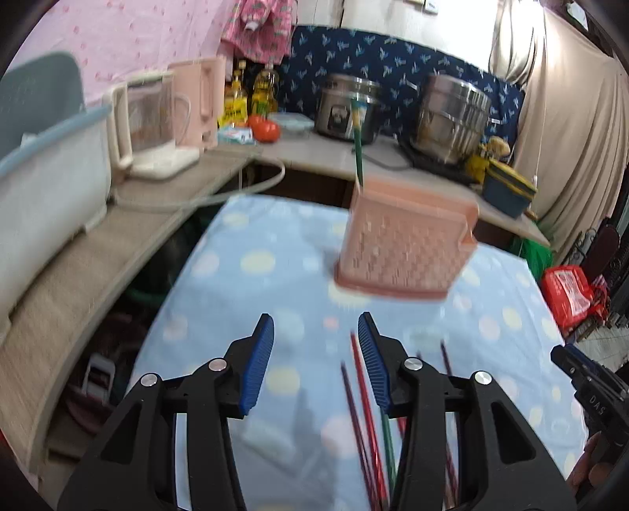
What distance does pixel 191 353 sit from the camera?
0.745ft

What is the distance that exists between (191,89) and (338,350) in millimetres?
594

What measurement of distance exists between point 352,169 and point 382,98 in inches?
24.75

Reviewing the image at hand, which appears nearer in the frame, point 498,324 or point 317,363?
point 317,363

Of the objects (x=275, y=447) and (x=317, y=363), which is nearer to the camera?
(x=275, y=447)

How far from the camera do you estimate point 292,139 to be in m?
0.770

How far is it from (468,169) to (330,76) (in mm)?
687

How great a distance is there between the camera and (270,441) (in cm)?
17.2

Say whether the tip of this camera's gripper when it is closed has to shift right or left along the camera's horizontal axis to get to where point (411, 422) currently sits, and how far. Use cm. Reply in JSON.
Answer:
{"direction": "right", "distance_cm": 2.6}

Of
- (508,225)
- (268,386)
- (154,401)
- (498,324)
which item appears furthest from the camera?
(508,225)

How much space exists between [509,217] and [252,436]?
94.0 centimetres

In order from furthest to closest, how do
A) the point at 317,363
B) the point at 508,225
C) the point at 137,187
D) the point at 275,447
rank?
the point at 508,225
the point at 137,187
the point at 317,363
the point at 275,447

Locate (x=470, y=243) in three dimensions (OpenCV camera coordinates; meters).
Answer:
(0.222, -0.017, 0.294)

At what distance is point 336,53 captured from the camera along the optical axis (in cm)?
80.9

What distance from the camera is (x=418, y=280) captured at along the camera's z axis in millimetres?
314

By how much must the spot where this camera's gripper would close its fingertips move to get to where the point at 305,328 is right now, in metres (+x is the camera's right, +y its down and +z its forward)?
(-0.011, 0.053, 0.148)

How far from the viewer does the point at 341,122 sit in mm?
771

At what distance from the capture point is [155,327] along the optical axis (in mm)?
246

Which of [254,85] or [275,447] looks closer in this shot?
[275,447]

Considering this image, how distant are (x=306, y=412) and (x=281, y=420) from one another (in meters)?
0.026

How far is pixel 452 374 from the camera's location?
24.2cm

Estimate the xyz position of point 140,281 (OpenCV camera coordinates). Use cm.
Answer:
(-42.0, 6.4, 47.1)

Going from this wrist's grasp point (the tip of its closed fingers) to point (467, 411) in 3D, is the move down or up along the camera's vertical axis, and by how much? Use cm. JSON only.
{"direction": "down", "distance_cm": 1.7}

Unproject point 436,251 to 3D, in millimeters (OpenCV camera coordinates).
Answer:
(155, -5, 280)

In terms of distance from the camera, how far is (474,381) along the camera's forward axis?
0.196ft

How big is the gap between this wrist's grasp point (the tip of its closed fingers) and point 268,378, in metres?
0.140

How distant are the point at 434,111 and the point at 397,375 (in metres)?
0.859
